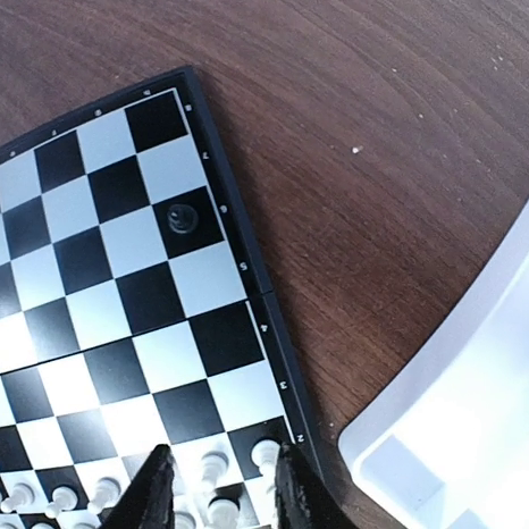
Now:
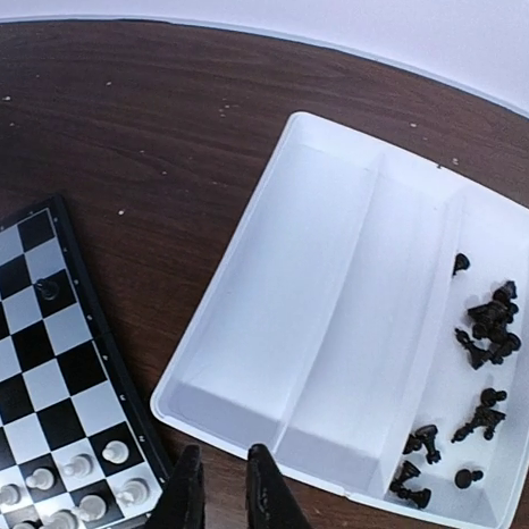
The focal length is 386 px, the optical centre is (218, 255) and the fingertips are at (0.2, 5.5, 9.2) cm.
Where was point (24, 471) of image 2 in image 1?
[129, 465]
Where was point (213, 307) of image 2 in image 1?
[453, 345]
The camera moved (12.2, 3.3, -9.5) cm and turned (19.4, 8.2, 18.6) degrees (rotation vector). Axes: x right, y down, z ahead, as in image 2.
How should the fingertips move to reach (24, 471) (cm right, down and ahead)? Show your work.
Match in image 1: (129, 465)
Lens distortion: noticeable, but triangulation still works here
Corrected for the turn = (129, 465) rotated by (-19.4, -8.2, -18.6) degrees = (156, 734)
Parallax in y = 734 − 471 = 263 px
Pixels from centre = 734 − 255 = 479 px
Depth = (focal length × move down − pixels from centre × move ahead) ÷ parallax = (386 × 3.3 − 479 × (-9.5)) ÷ 263 = (1273.8 − (-4550.5)) ÷ 263 = 5824.3 ÷ 263 = 22.1 cm
Right of the camera ≈ -13.9 cm
Down from the camera ≈ 15.4 cm
From the fingertips = (right, down, depth) − fingertips = (-13.9, 15.4, 22.1) − (0.2, 5.5, 9.2) = (-14.1, 9.9, 12.9) cm
Between the fingers? no
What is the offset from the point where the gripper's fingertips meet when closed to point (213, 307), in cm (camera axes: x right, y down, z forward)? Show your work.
Match in image 1: (453, 345)
Lens distortion: too large to triangulate
Estimated depth ≈ 27.0 cm
Right of the camera = (x − centre x) × depth ÷ focal length = (213 − 218) × 27.0 ÷ 386 = -0.3 cm
Down from the camera = (y − centre y) × depth ÷ focal length = (307 − 255) × 27.0 ÷ 386 = 3.6 cm
From the fingertips = (right, down, depth) − fingertips = (-0.3, 3.6, 27.0) − (0.2, 5.5, 9.2) = (-0.5, -1.9, 17.8) cm
Between the fingers? no
